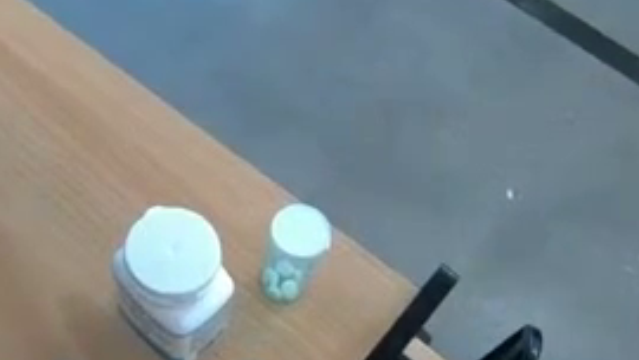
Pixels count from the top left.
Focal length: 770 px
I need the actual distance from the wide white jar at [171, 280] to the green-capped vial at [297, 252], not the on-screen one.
6.5 centimeters.

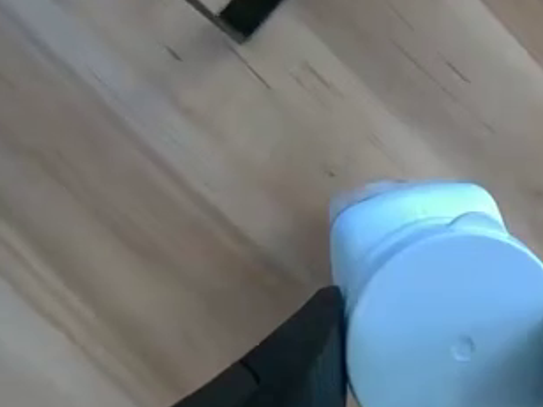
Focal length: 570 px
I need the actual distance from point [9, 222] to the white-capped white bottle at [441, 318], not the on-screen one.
14.8 centimeters.

